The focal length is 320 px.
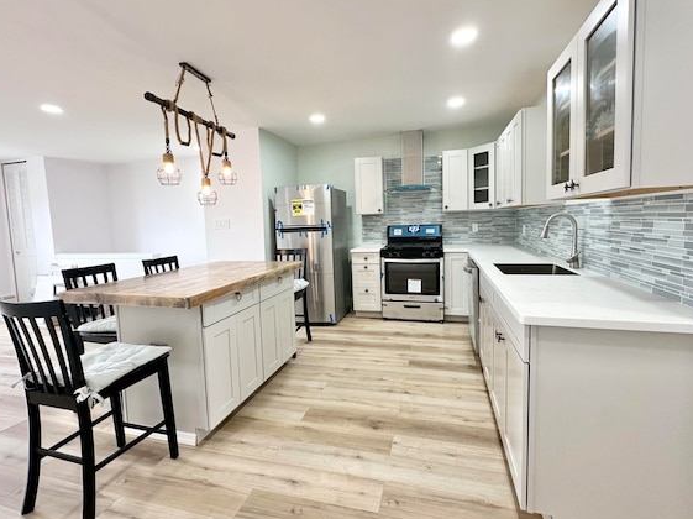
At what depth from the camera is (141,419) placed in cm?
198

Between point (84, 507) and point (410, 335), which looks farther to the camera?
point (410, 335)

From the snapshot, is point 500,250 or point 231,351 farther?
point 500,250

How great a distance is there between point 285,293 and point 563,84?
2326 mm

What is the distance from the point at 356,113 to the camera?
3423 mm

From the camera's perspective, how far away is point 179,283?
1.99 metres

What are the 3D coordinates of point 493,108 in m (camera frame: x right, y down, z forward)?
(1.57, -1.62, 3.42)

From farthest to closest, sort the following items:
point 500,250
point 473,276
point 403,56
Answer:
point 500,250
point 473,276
point 403,56

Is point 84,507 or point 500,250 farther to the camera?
point 500,250

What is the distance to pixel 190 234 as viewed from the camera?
18.3ft

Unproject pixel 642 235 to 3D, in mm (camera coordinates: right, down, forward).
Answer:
(1421, -118, 1565)

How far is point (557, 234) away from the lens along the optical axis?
2.69m

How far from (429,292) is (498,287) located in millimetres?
2224

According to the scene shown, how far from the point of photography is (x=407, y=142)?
420cm

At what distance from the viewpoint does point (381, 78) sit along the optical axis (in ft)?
8.50

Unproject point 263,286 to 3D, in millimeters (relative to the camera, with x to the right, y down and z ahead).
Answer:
(-619, 194, 2427)

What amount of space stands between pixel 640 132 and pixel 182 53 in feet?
8.24

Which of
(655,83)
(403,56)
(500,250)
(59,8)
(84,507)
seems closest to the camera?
(655,83)

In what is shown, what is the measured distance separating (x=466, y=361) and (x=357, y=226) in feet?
8.04

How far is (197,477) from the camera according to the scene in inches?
65.7

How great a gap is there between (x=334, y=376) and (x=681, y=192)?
2351 mm

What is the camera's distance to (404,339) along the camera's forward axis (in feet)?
11.3

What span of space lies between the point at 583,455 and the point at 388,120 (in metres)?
3.45
